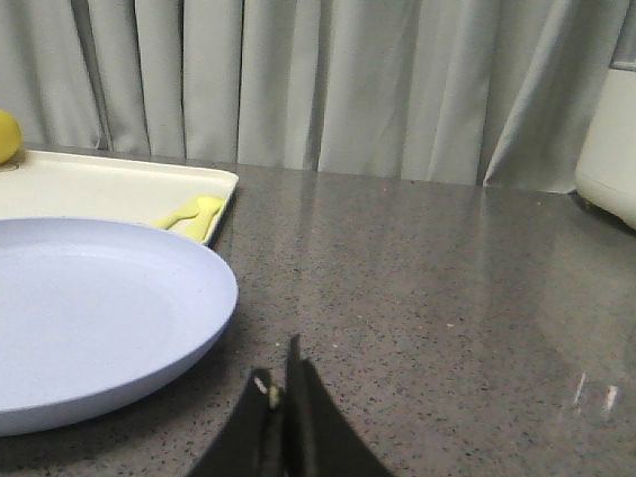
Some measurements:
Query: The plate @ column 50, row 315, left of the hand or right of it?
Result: Left
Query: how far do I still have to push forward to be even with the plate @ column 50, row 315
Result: 20.2 cm
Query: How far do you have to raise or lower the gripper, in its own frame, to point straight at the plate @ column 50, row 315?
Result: Down: 7.9 cm
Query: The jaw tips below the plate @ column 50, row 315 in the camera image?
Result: Yes
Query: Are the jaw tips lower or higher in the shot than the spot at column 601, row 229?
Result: Lower
